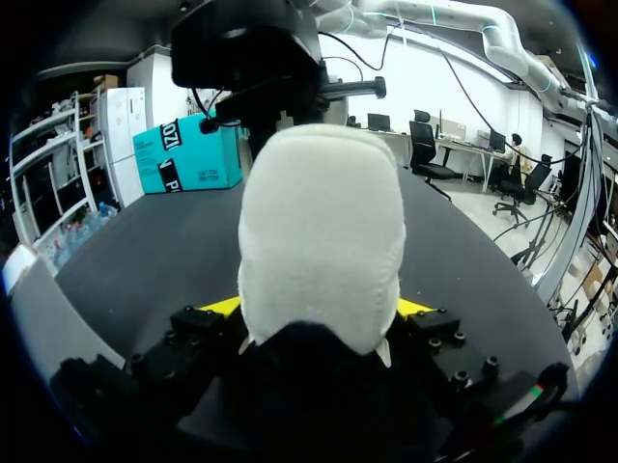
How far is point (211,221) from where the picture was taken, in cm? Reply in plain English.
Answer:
About 25.8cm.
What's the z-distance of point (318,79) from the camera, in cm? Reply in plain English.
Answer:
Around 11.2cm.
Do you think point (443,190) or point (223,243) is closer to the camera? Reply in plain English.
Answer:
Point (223,243) is closer.
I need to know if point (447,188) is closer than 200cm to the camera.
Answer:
No.
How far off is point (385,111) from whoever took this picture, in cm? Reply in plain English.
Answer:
About 266.7cm from the camera.
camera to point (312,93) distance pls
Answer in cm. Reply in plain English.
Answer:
About 11.7cm from the camera.
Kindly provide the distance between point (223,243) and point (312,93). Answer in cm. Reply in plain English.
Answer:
I'd say 17.7cm.
